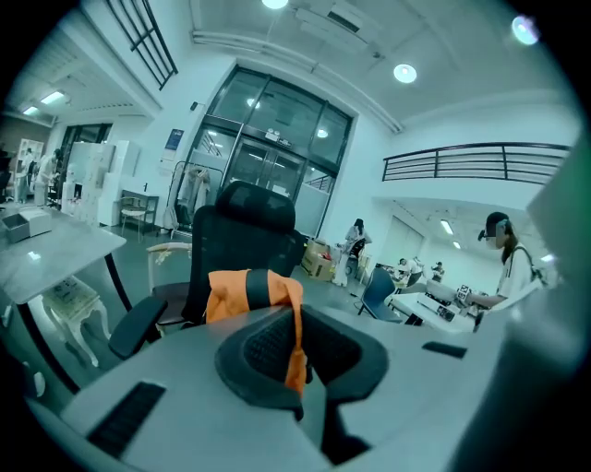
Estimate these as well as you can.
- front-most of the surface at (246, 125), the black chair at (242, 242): The black chair at (242, 242)
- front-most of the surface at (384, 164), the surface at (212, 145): The surface at (212, 145)
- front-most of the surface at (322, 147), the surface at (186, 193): The surface at (186, 193)
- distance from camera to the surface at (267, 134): 2.72 m
